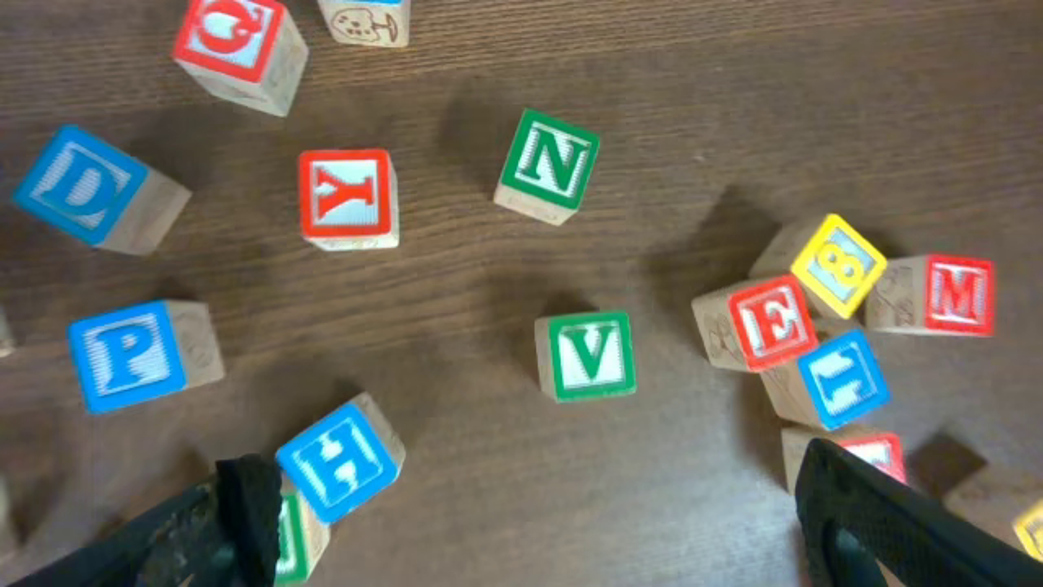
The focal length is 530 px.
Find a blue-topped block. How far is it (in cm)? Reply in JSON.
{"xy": [343, 459], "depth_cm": 17.6}
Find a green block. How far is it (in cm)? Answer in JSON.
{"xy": [584, 343], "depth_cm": 18.9}
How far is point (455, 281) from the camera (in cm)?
21.5
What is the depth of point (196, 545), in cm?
7.3
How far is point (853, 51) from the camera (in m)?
0.245
